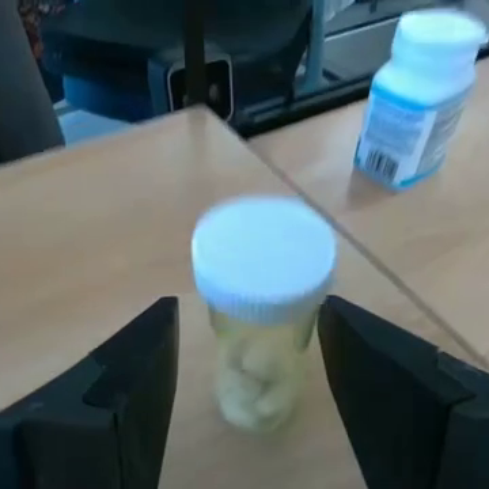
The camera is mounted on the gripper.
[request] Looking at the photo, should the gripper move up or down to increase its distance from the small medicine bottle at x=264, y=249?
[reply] down
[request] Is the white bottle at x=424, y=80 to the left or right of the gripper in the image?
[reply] right
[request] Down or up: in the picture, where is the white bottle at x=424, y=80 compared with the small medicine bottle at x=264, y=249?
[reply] up
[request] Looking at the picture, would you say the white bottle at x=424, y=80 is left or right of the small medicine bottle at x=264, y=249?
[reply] right
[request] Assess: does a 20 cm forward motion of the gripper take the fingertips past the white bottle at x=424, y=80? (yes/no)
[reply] yes
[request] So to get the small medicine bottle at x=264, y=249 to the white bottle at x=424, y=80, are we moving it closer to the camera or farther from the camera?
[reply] farther
